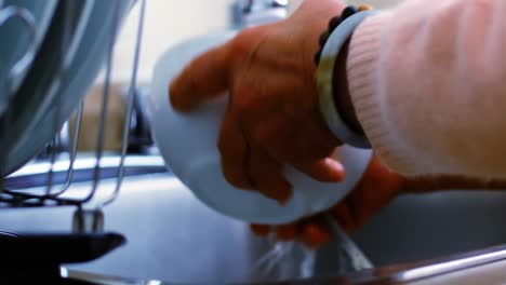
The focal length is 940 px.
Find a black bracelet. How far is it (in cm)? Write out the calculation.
Location: (334, 25)
Edge pixels: (315, 64), (359, 5)
Size in pixels = sqrt((359 - 315)^2 + (64 - 5)^2) = 74 px
Real size ≈ 4.5 cm
Depth = focal length * real size / size in pixels = 940 * 4.5 / 74 = 57.2 cm
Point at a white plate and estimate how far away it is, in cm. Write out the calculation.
Location: (204, 153)
Edge pixels: (150, 95), (317, 212)
Size in pixels = sqrt((317 - 150)^2 + (212 - 95)^2) = 204 px
Real size ≈ 14.7 cm
Depth = focal length * real size / size in pixels = 940 * 14.7 / 204 = 67.7 cm
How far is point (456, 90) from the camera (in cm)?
49.3
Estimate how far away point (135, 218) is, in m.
0.81
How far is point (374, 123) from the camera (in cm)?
53.8
